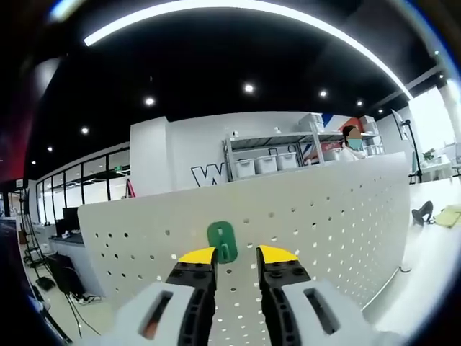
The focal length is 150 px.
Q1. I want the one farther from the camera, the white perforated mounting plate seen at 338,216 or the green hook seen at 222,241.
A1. the white perforated mounting plate

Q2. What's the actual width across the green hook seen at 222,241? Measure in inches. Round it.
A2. 1in

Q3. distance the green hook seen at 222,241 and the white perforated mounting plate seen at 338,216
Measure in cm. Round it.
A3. 15cm

